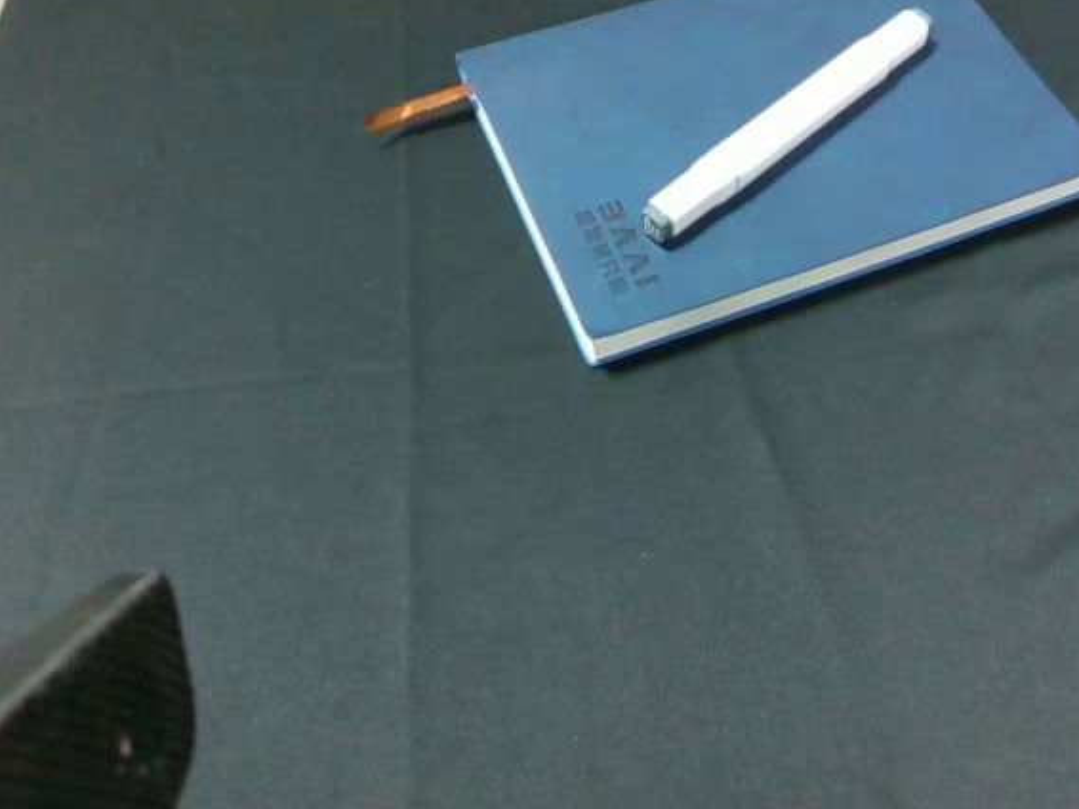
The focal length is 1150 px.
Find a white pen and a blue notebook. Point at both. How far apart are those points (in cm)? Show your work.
White pen: at (786, 124), depth ≈ 42.4 cm
Blue notebook: at (990, 111), depth ≈ 44.1 cm
Difference across the image ≈ 8.0 cm
Depth difference = 44.1 - 42.4 = 1.7 cm
Total distance = √(difference across the image² + depth difference²) = √(8.0² + 1.7²) = 8.2 cm
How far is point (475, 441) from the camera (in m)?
0.38
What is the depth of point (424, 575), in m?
0.36
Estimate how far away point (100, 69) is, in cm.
48.6
